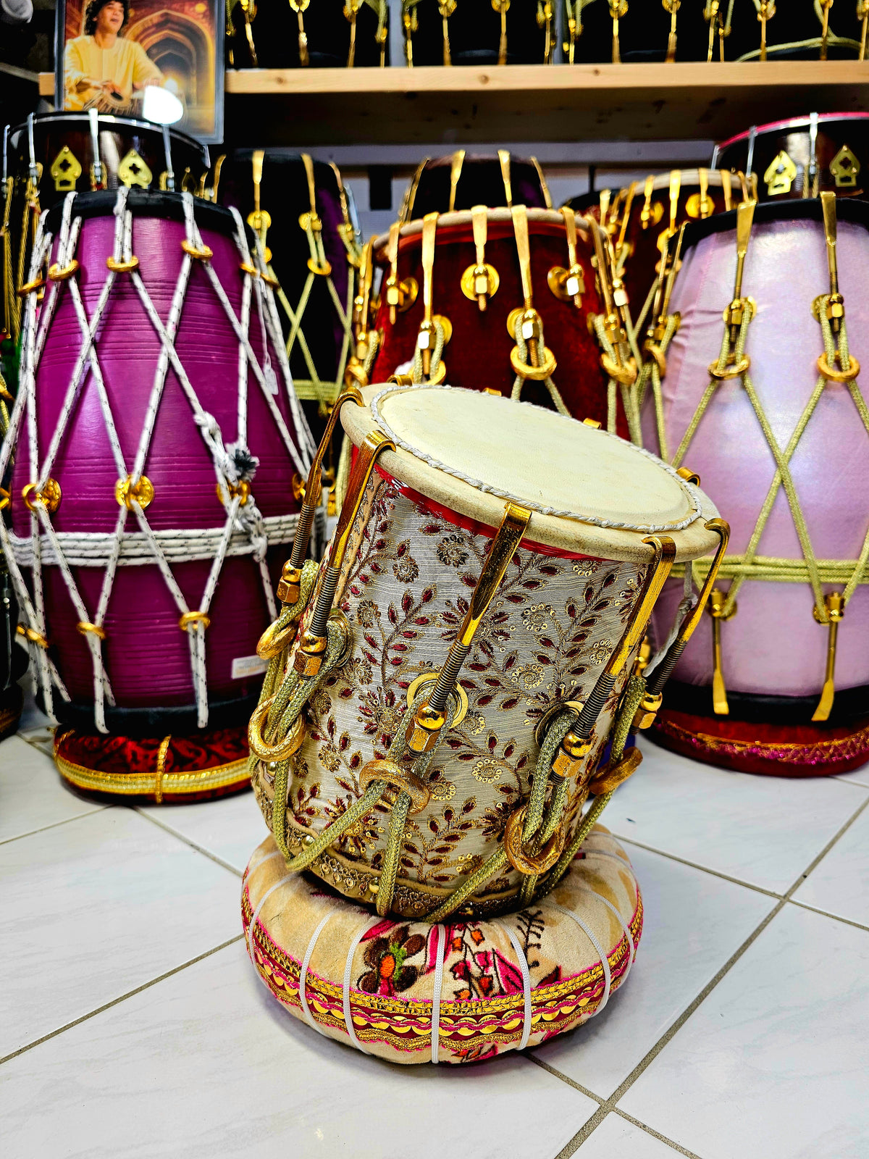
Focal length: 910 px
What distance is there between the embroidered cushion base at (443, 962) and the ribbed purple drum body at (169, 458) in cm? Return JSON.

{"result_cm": 48.3}

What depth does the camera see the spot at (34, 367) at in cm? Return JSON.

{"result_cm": 82.1}

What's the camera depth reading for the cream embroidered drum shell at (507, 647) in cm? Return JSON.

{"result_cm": 49.3}

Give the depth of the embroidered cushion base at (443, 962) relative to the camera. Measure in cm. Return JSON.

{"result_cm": 52.5}

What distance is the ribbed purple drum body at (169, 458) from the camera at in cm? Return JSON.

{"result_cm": 79.1}

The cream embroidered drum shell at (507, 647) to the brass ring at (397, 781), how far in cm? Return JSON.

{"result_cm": 9.6}

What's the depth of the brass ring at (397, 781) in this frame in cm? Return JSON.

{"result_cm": 50.1}

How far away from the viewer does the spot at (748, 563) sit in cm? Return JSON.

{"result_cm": 87.3}

